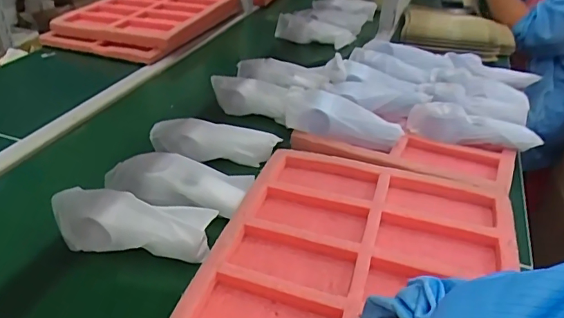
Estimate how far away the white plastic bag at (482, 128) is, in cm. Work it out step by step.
Edge pixels: (406, 121), (543, 141)
True size ≈ 22.1 cm
Size in pixels = √((543 − 406)² + (141 − 121)²) = 138 px
Focal length ≈ 460 px
Distance = focal length × true size / size in pixels = 460 × 22.1 / 138 = 73.7 cm
